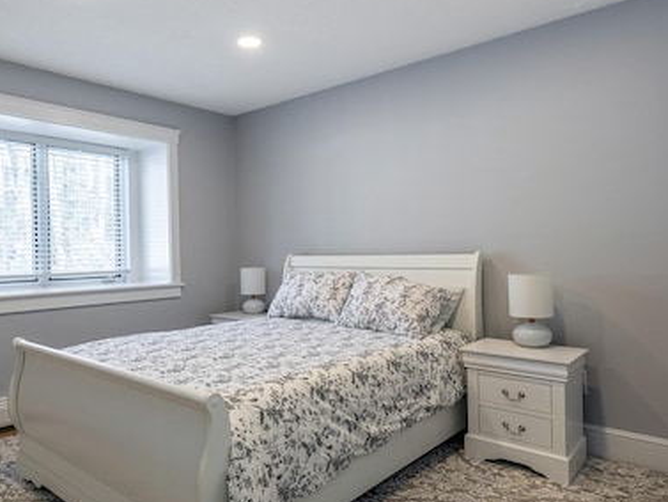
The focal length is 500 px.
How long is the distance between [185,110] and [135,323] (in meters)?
1.94

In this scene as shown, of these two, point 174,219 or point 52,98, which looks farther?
point 174,219

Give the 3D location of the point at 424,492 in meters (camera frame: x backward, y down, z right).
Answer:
(-2.48, 1.17, 0.42)

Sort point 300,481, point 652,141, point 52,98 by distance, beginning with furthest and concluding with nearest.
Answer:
point 52,98, point 652,141, point 300,481

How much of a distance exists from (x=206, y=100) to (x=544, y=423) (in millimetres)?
3495

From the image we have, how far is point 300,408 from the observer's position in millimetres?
1913

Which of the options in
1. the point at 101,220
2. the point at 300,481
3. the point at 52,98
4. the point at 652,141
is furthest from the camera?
the point at 101,220

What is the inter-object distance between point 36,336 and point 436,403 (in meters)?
2.74

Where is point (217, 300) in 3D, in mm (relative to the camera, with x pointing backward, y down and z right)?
(-4642, 476, -1135)

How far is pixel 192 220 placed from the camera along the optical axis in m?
4.41

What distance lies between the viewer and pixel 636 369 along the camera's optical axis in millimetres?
2889

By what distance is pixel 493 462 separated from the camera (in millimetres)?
2850

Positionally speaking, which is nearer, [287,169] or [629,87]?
[629,87]

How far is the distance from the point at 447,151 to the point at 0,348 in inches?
130

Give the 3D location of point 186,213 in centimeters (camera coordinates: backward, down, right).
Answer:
(-436, -33, -134)

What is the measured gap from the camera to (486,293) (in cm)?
336

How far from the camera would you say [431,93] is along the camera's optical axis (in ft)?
11.7

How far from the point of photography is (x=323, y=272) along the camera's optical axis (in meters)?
3.91

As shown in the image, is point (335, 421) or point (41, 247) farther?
point (41, 247)

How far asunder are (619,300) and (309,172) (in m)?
2.40

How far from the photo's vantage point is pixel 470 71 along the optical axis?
3.39 metres

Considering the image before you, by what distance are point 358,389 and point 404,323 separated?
87 cm

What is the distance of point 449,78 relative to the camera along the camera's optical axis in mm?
3472
